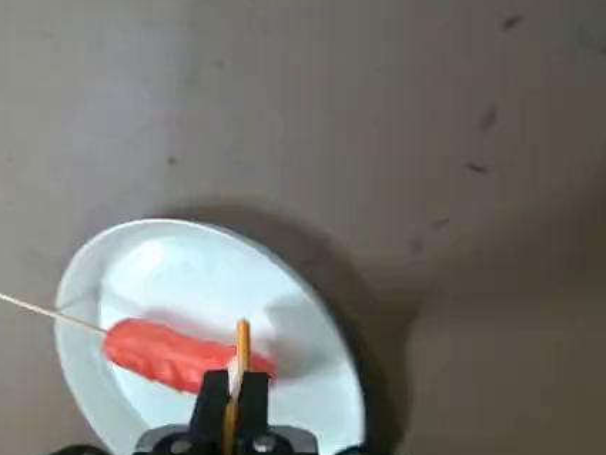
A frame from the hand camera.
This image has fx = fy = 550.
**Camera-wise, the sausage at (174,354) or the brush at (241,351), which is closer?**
That would be the brush.

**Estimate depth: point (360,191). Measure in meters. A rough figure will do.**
Approximately 0.24 m.

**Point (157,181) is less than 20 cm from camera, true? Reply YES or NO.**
NO

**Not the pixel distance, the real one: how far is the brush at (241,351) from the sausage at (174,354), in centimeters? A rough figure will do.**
Roughly 11 cm.

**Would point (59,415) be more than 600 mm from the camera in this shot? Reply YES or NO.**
NO

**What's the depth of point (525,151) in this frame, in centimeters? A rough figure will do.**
Looks like 21 cm.

